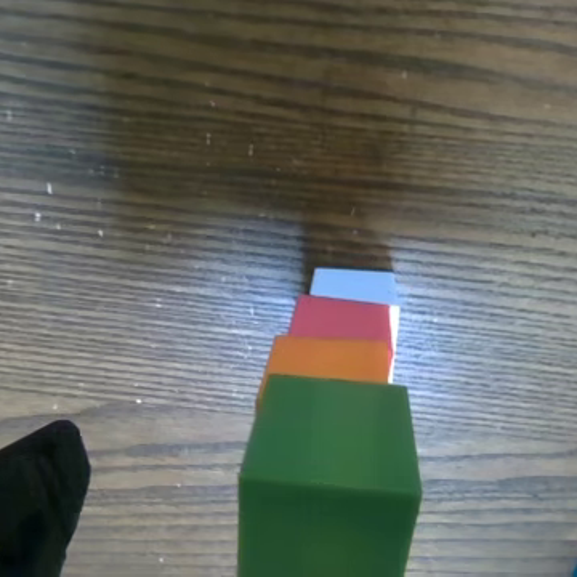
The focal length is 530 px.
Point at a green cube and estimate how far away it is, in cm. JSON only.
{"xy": [330, 473], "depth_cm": 7.6}
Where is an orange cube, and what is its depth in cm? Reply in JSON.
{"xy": [330, 359], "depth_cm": 11.4}
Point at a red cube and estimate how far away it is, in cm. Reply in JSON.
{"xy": [345, 318], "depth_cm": 13.3}
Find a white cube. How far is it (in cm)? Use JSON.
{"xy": [353, 286], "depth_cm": 16.2}
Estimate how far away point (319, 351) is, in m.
0.116
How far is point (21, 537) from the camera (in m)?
0.085
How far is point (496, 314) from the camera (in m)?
0.175
